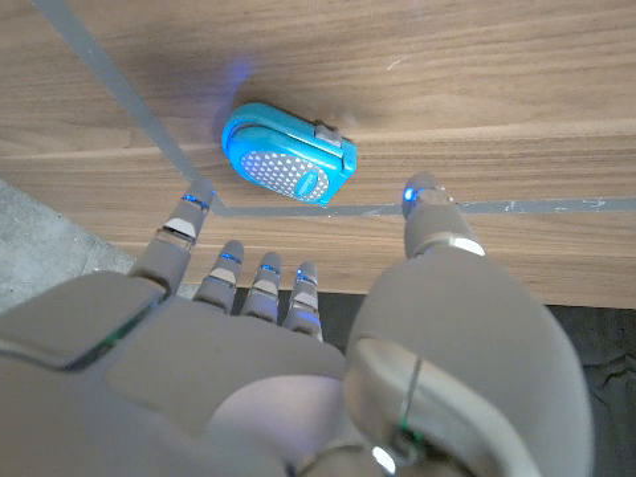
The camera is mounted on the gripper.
What depth would a depth sensor at the camera report for pixel 455,130?

7.6 inches

Depth to pixel 333,298, please.

23.4 inches

Could you estimate how far pixel 331,58 is from the camera?

6.3 inches

Do you think pixel 595,35 or pixel 571,321 is closer to the camera?

Pixel 595,35

the camera and pixel 151,74 more than 20 inches apart?

No

How far is pixel 325,147 from where the picture was taken?

7.5 inches

Can you estimate how far pixel 325,147 is from pixel 595,35?

5.4 inches

